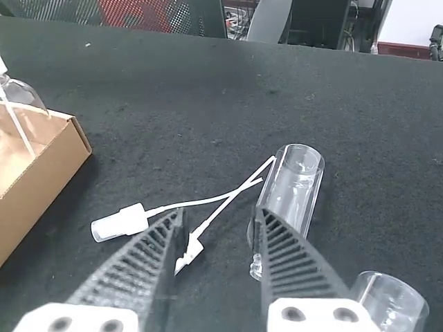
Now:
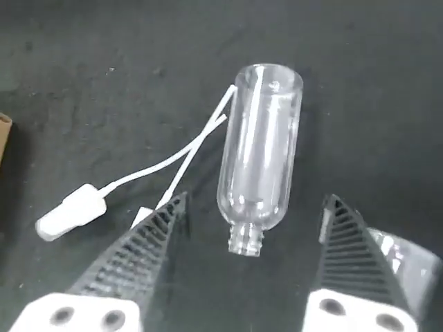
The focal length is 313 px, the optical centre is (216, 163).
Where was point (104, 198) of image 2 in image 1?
[148, 218]
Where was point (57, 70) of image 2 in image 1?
[138, 127]
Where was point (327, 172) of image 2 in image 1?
[336, 238]
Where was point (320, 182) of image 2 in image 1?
[331, 244]
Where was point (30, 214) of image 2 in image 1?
[82, 221]
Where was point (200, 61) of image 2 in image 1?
[247, 142]
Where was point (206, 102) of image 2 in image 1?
[247, 169]
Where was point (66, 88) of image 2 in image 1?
[141, 140]
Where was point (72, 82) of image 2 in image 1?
[146, 137]
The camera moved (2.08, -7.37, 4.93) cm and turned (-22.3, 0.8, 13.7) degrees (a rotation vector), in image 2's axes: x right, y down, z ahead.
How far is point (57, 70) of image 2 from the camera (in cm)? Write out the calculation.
In image 1: (138, 127)
Lens distortion: small
Without the rotation = (138, 127) rotated by (22.3, -0.8, -13.7) degrees = (101, 16)
Parallax in y = 16 - 70 = -54 px
Pixels from centre = 16 - 163 = -147 px
Depth = (focal length * move down - pixels from centre * move ahead) / parallax = (313 * (-7.37) - (-147) * 4.93) / (-54) = (-2306.81 - (-724.71)) / (-54) = -1582.1 / (-54) = 29.3 cm
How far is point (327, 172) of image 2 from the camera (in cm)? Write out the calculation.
In image 1: (336, 238)
Lens distortion: small
Without the rotation = (336, 238) rotated by (22.3, -0.8, -13.7) degrees = (331, 85)
Parallax in y = 85 - 172 = -87 px
Pixels from centre = 85 - 163 = -78 px
Depth = (focal length * move down - pixels from centre * move ahead) / parallax = (313 * (-7.37) - (-78) * 4.93) / (-87) = (-2306.81 - (-384.54)) / (-87) = -1922.27 / (-87) = 22.1 cm
